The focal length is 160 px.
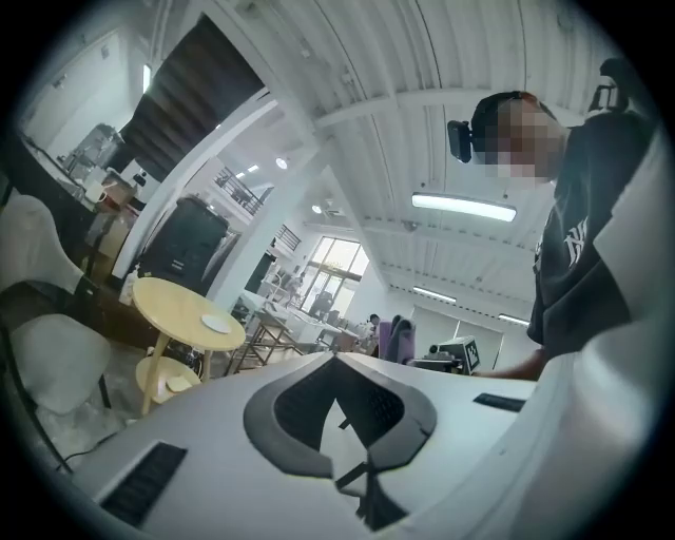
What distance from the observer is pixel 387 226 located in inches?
100.48

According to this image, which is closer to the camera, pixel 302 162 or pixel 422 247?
pixel 302 162

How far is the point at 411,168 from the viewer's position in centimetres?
158.8

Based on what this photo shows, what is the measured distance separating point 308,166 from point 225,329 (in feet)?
5.58

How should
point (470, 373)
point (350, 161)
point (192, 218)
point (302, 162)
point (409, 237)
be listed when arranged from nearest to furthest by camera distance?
point (470, 373) < point (192, 218) < point (302, 162) < point (350, 161) < point (409, 237)

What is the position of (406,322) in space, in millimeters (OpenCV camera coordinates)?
(107, 80, 231)

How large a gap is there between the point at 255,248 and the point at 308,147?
1.40 m

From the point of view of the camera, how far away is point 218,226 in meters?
1.26

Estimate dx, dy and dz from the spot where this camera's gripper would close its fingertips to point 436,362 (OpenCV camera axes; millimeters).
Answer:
(144, 87, 93)

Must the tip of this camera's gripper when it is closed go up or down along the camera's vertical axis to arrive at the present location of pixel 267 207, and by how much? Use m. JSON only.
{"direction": "up", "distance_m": 0.665}

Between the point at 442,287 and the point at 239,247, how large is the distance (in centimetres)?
404.9

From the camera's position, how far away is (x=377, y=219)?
8.931 ft

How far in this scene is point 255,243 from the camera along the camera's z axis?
4.317 feet

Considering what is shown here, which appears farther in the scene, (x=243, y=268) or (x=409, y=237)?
(x=409, y=237)

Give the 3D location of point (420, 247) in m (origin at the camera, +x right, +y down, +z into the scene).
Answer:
(1.588, -0.461, 2.845)

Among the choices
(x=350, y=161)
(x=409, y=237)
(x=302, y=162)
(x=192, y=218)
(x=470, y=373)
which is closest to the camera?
(x=470, y=373)

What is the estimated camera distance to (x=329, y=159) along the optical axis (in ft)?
5.71

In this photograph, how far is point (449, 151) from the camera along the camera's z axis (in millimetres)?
1178

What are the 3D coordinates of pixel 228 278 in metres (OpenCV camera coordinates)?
(-0.921, 0.065, 1.189)

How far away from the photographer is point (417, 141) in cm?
127.7

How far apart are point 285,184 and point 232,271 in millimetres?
994

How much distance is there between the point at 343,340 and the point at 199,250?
3195mm

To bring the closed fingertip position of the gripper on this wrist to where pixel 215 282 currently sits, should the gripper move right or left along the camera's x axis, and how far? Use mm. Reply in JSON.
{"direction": "left", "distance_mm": 1109}

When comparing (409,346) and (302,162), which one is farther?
(302,162)

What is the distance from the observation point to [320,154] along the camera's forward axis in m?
1.61

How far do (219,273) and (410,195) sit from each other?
7.961ft

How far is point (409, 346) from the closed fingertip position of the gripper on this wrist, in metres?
0.17
